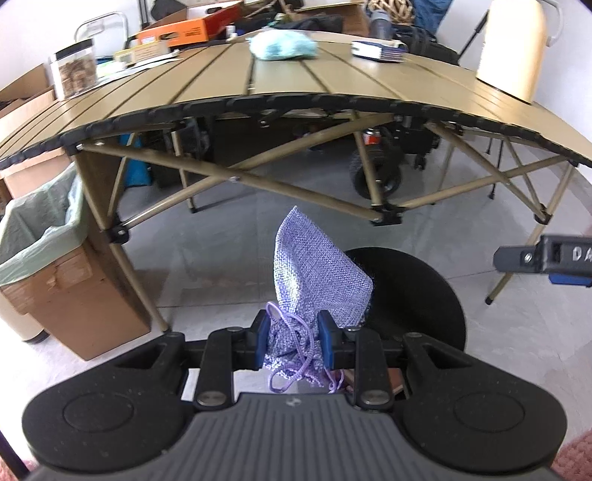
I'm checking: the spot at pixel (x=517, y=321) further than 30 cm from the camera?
Yes
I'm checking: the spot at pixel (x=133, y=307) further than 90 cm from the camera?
No
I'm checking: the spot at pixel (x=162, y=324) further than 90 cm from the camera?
No
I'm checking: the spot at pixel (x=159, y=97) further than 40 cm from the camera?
No
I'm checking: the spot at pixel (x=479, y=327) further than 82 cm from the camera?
No
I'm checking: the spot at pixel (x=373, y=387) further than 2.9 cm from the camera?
Yes
